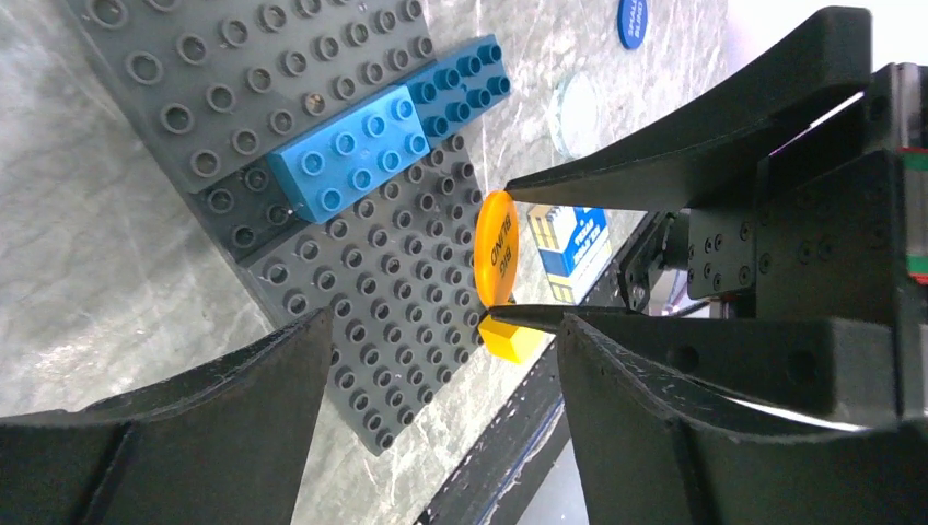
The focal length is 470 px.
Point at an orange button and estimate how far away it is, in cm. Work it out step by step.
Pixel: (497, 224)
Edge pixels: (496, 191), (496, 304)
Size in the image = 304 - 191 = 113 px
Physical size ≈ 4.4 cm
Distance = focal length · physical size / size in the image = 470 · 4.4 / 113 = 18.3 cm
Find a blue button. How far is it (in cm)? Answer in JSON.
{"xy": [633, 41], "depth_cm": 39.8}
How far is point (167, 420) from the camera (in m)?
0.067
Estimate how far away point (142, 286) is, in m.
0.171
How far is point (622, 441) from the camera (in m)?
0.088
